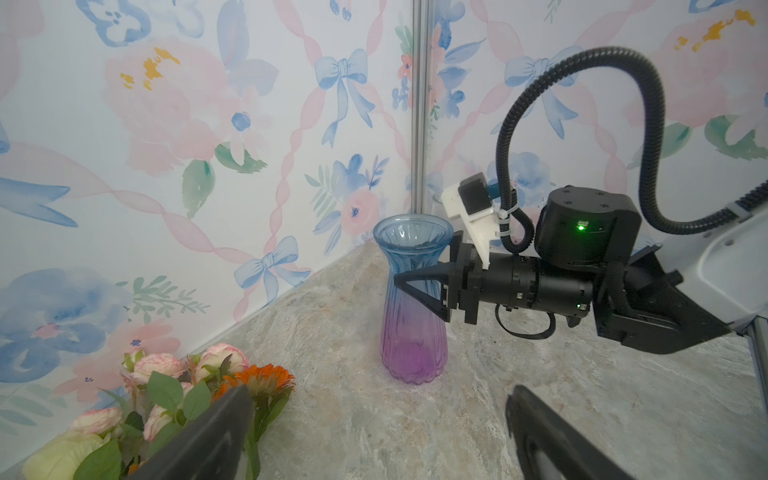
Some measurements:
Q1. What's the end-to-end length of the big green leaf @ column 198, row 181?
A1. 0.078 meters

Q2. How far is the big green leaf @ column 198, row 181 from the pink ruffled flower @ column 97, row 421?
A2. 0.329 meters

